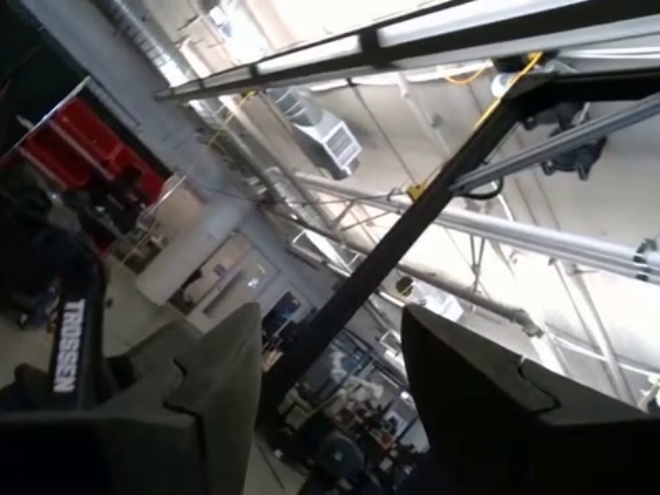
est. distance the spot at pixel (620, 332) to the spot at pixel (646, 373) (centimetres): 49
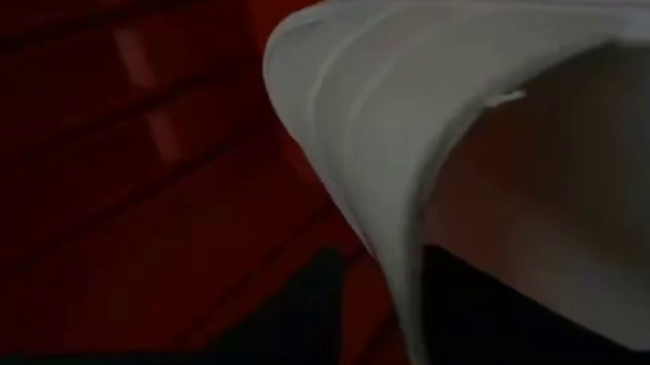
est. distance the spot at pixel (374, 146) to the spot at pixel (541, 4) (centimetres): 4
